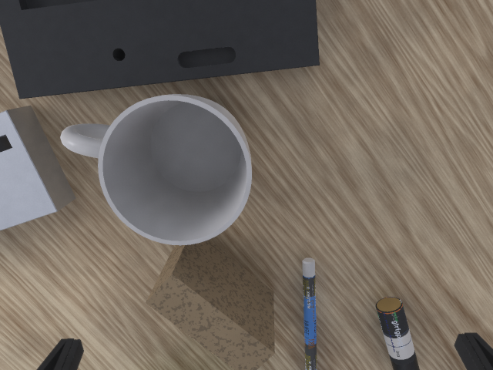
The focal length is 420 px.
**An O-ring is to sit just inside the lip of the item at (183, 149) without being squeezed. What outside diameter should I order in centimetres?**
7.4 cm.

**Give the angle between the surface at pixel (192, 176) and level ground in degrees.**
0 degrees.

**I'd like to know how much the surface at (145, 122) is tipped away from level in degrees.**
82 degrees.

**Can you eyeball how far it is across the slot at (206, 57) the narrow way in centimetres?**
0.9 cm.

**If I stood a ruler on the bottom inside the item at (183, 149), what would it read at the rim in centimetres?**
6.4 cm.

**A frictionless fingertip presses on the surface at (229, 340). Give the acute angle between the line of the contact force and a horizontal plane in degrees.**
90 degrees.

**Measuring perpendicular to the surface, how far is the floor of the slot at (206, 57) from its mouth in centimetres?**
0.4 cm.

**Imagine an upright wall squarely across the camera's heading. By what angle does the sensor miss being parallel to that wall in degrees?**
73 degrees.

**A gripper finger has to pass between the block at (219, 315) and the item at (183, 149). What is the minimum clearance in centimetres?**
1.9 cm.

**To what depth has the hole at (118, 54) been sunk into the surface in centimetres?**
1.3 cm.

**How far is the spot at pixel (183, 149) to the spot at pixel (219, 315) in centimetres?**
10.7 cm.

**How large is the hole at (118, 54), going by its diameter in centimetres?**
0.7 cm.

